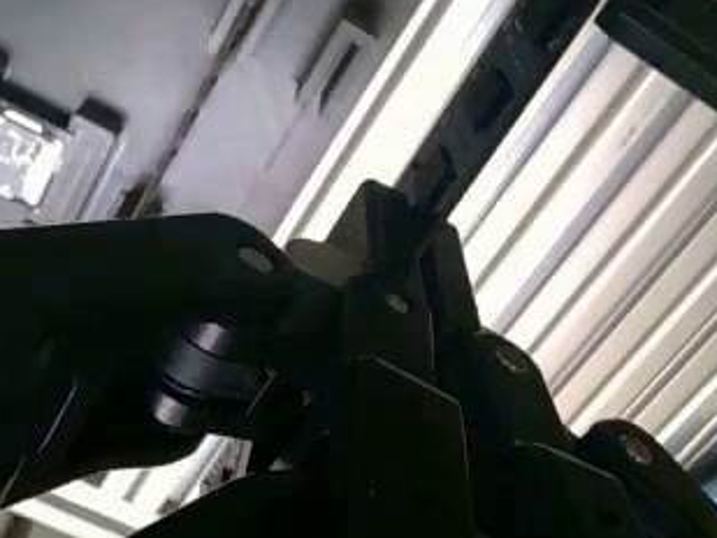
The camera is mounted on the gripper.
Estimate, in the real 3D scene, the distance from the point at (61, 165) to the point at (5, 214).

approx. 0.036 meters

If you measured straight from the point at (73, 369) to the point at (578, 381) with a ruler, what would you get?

approx. 0.351 meters

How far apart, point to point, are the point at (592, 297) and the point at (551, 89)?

approx. 0.097 meters

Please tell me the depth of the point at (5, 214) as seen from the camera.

approx. 0.366 meters

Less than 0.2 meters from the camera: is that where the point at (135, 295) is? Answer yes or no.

yes

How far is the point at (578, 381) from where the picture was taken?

approx. 0.416 meters

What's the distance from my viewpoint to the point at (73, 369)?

approx. 0.091 meters

